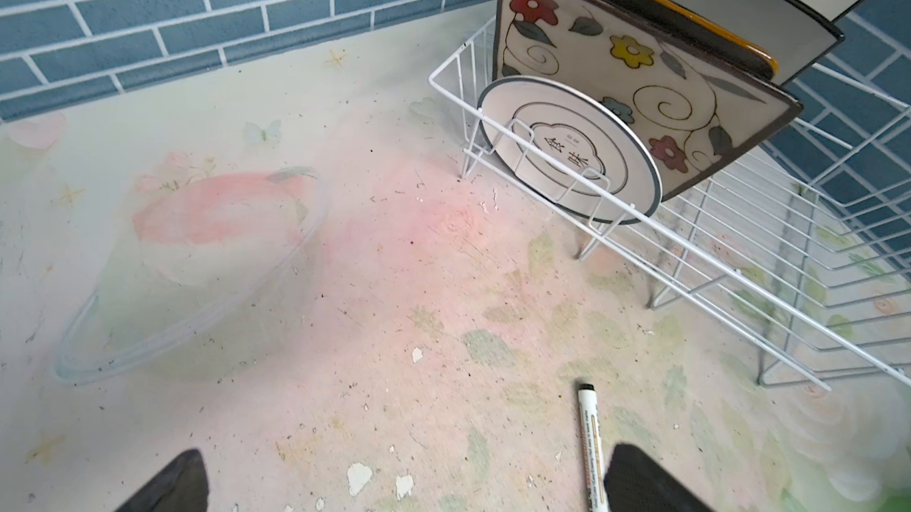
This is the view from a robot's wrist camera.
**In a 1x2 grid whose cells are indexed by increasing x, which cell contains the floral plate at (x=627, y=81), column 1 or column 0?**
column 1

**If the black plate at (x=660, y=12) gets towed away from the middle of the image, which side goes first, left or right?**
right

**Pushing it away from the image centre, which direction does the black plate at (x=660, y=12) go: left or right?**
right

**Placing a thin print of this photo face down on a lightbox and looking down through the paper, which side would the floral plate at (x=627, y=81) appear on: left or right?**
left

